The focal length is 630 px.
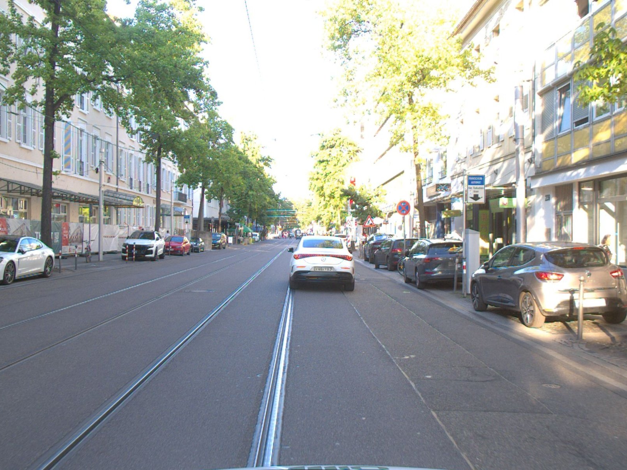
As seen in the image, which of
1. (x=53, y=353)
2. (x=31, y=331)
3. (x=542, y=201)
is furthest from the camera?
(x=542, y=201)

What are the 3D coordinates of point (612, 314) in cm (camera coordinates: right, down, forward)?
(541, 138, 1154)

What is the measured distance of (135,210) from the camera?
5407cm

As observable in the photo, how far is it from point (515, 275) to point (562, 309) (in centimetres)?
113

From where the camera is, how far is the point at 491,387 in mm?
6642

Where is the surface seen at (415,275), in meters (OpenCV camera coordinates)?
(3.21, 1.20, 19.84)

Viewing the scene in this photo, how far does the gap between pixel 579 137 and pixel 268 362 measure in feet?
52.5

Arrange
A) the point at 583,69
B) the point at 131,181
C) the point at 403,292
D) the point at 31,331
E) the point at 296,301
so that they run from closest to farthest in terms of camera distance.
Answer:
the point at 583,69, the point at 31,331, the point at 296,301, the point at 403,292, the point at 131,181

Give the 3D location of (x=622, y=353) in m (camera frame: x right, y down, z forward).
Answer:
(4.21, 1.54, 8.68)

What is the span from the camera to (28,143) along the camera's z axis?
3309cm

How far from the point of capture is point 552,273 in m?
10.8

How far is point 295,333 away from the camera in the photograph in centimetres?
991

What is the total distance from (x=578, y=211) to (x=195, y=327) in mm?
14610

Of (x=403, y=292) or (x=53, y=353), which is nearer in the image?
(x=53, y=353)

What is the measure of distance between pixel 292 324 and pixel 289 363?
3284 mm

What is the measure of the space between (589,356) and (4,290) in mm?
15735

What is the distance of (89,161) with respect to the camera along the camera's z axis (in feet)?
139

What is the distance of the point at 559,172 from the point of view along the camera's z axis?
20937 mm

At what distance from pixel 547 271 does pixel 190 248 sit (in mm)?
41616

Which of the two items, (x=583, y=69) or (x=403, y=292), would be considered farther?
(x=403, y=292)

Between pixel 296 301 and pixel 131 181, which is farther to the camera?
pixel 131 181

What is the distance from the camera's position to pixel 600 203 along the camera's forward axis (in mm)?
19115

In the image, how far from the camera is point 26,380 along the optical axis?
21.8 feet
